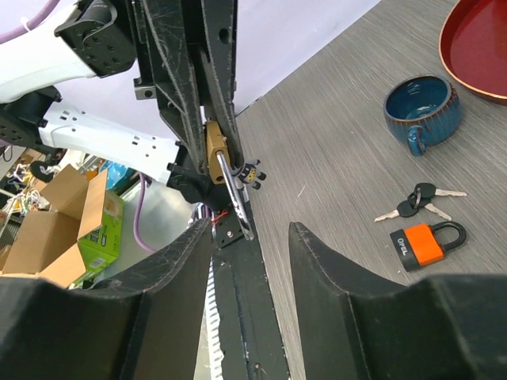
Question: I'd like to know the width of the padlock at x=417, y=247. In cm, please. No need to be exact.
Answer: 4

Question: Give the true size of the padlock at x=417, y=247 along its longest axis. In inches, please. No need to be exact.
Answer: 3

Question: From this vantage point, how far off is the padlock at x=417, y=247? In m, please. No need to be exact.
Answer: 0.34

